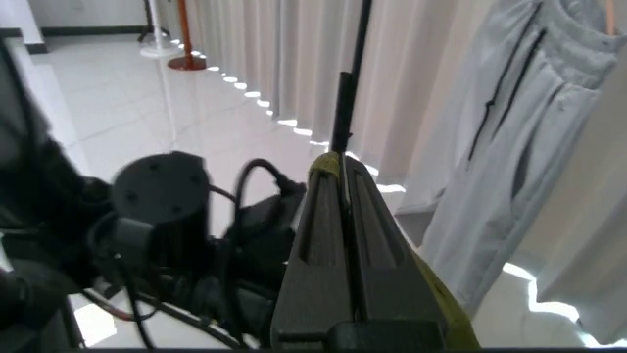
[request] How far back from the lens is pixel 254,185? I need it in m. Roughly is fine.
[reply] 1.5 m.
[request] How far are pixel 182,32 and pixel 311,120 from each other? I need it in m. Roughly is fine.
[reply] 1.6 m.
[request] By what amount is pixel 58,23 deeper than pixel 182,32? I need it in m. Roughly is fine.
[reply] 0.4 m.
[request] what depth is pixel 506,149 at
I need it in m. Roughly is fine.
[reply] 0.4 m.
